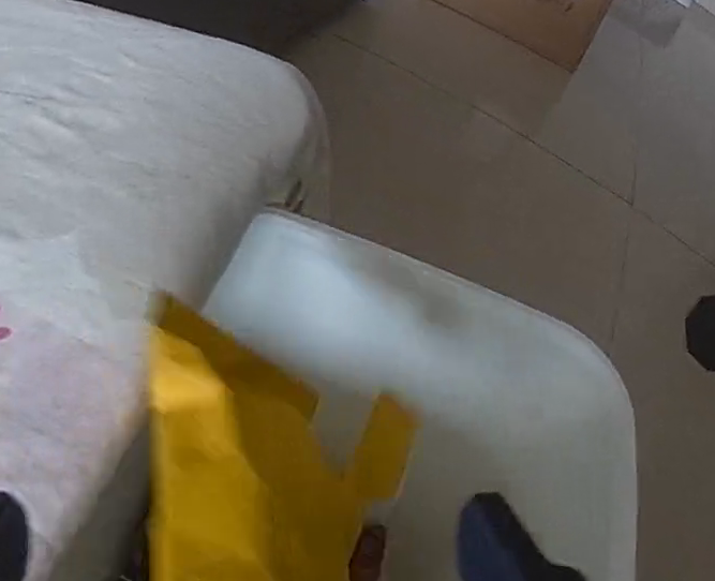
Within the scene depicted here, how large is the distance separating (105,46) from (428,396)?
9.22 inches

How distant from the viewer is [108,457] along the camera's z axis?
15.1 centimetres

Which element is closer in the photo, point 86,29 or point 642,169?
point 86,29

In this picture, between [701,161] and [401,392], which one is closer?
[401,392]

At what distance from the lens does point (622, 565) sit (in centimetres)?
23.4

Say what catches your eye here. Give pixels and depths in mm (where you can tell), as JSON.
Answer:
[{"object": "white bin", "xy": [410, 311], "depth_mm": 309}, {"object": "yellow snack packet", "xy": [238, 568]}]

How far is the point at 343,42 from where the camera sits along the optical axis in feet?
3.044

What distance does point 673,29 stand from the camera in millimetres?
1731

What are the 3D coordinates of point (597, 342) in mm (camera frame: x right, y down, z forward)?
(272, 54, 706)

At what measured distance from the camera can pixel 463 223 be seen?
74.6 centimetres

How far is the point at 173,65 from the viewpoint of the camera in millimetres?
261

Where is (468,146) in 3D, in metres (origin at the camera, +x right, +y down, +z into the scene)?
(0.151, -0.190, 0.853)

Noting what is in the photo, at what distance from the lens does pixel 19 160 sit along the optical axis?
0.202 meters

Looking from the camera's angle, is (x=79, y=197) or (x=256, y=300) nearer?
(x=79, y=197)

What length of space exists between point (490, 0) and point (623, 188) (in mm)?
430

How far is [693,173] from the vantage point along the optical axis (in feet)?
3.570

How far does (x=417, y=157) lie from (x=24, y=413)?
69.7 centimetres

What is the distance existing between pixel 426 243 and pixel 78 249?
21.31 inches
